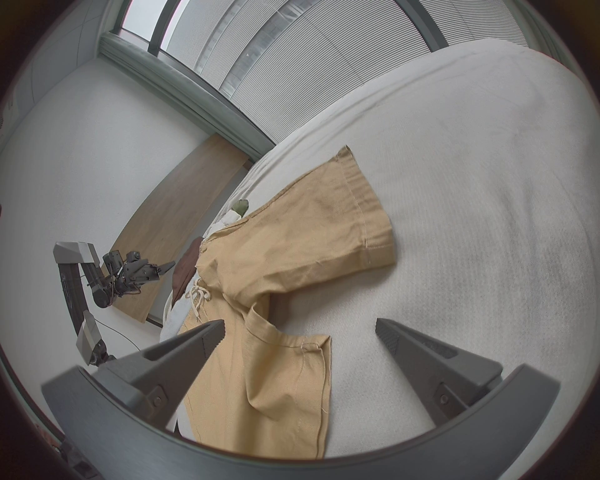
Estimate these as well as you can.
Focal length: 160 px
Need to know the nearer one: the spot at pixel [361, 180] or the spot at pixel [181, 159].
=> The spot at pixel [361, 180]
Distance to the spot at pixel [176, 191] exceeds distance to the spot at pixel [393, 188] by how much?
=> 783 millimetres
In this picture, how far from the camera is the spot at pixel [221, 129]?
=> 1106 millimetres
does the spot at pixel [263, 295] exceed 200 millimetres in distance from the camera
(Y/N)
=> N
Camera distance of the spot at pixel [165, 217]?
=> 857 millimetres
